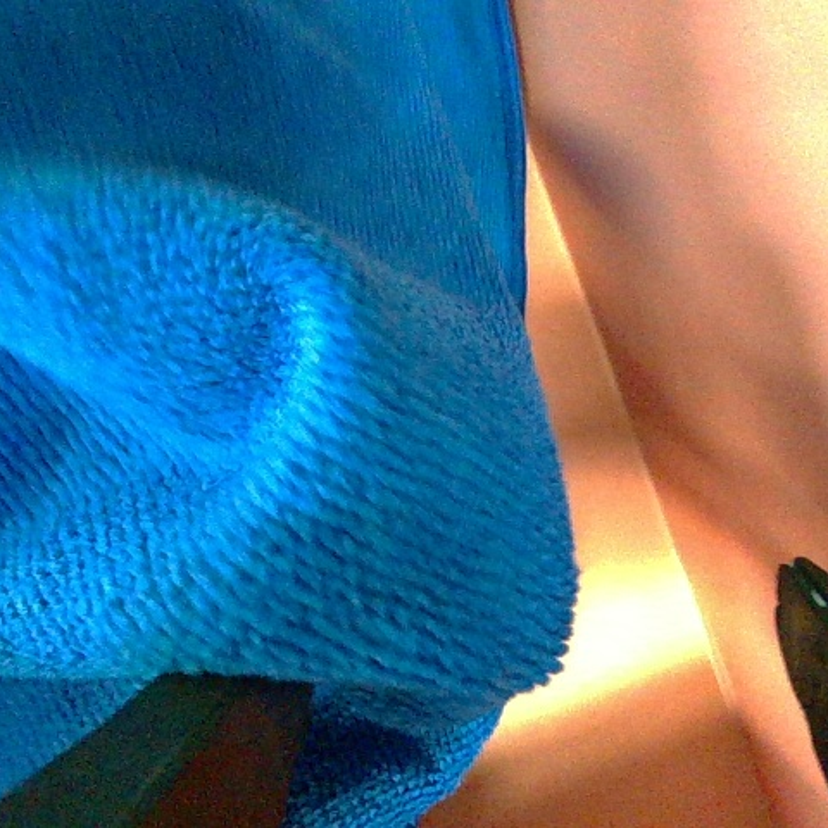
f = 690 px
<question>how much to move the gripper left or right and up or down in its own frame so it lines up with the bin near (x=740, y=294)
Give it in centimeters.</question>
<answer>It's 3 cm to the right and 3 cm up in the gripper's frame.</answer>
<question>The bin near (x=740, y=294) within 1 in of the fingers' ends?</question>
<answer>No.</answer>
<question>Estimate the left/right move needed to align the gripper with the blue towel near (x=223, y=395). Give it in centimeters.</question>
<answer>From here, 4 cm to the left.</answer>
